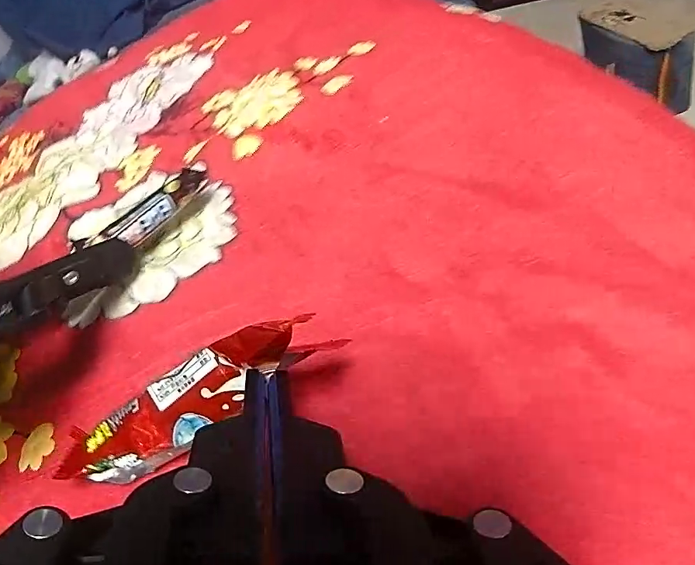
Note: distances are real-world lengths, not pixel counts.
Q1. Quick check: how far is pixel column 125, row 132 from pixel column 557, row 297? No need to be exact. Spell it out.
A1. Thirty-three centimetres.

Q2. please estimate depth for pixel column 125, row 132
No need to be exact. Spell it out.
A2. Thirty-three centimetres.

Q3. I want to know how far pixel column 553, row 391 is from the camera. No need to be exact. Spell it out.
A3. Thirteen centimetres.

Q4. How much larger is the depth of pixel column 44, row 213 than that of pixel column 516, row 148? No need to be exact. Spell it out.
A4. Seven centimetres.

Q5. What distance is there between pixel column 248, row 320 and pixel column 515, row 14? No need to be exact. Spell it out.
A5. One hundred eighty-six centimetres.

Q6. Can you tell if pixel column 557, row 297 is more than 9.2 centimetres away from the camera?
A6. Yes.

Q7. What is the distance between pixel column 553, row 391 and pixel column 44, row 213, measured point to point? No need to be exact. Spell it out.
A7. Thirty-one centimetres.

